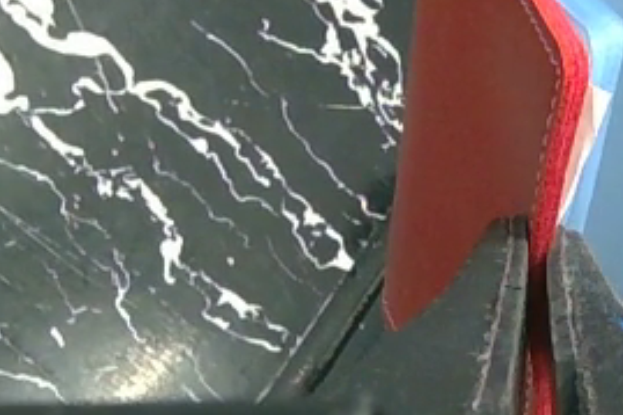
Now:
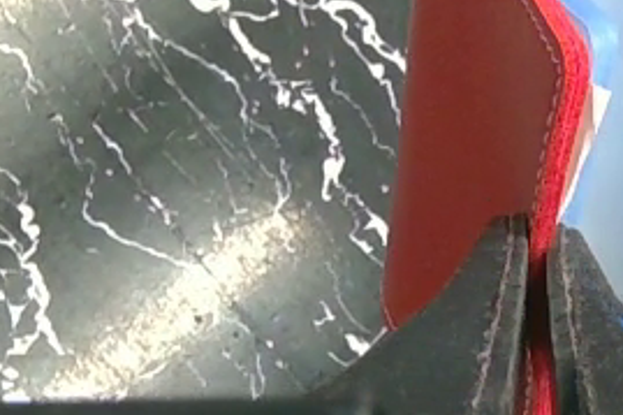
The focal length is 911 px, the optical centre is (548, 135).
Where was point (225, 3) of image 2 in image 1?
[24, 102]
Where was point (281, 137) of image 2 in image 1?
[109, 228]
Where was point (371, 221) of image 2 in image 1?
[223, 296]
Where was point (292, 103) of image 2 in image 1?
[116, 191]
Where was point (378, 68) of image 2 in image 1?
[201, 142]
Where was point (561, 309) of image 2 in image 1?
on the gripper
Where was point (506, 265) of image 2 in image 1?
on the gripper
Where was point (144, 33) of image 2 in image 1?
out of view
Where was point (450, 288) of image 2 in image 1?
on the gripper
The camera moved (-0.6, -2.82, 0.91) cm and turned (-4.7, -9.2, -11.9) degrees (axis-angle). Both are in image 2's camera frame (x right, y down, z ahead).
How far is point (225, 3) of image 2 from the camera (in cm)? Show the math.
Same point in image 1: (24, 102)
Lens distortion: small
Corrected for the turn = (24, 102) rotated by (4.7, 9.2, 11.9) degrees = (222, -54)
Shift in y = -54 - 3 = -57 px
Pixels from centre = -54 - 135 = -189 px
Depth = (focal length × move down - pixels from centre × move ahead) / shift = (911 × (-2.82) - (-189) × 0.91) / (-57) = (-2569.02 - (-171.99)) / (-57) = -2397.03 / (-57) = 42.1 cm
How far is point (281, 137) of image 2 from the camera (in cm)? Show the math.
Same point in image 1: (109, 228)
Lens distortion: small
Corrected for the turn = (109, 228) rotated by (4.7, 9.2, 11.9) degrees = (276, 78)
Shift in y = 78 - 137 = -59 px
Pixels from centre = 78 - 135 = -57 px
Depth = (focal length × move down - pixels from centre × move ahead) / shift = (911 × (-2.82) - (-57) × 0.91) / (-59) = (-2569.02 - (-51.87)) / (-59) = -2517.15 / (-59) = 42.7 cm
